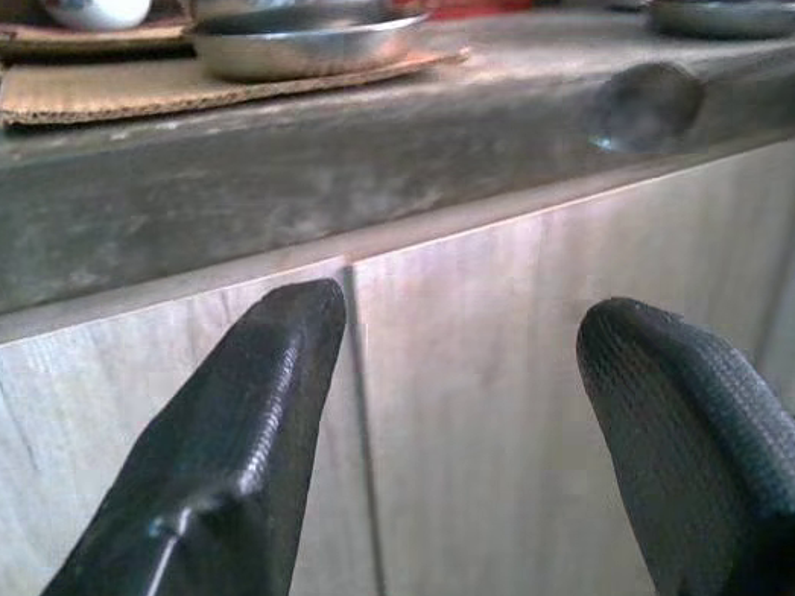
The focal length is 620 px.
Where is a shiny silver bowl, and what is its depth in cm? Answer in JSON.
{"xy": [297, 41], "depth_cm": 35.2}
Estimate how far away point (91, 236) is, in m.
0.31
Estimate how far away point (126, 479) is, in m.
0.06
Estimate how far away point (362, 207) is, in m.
0.38
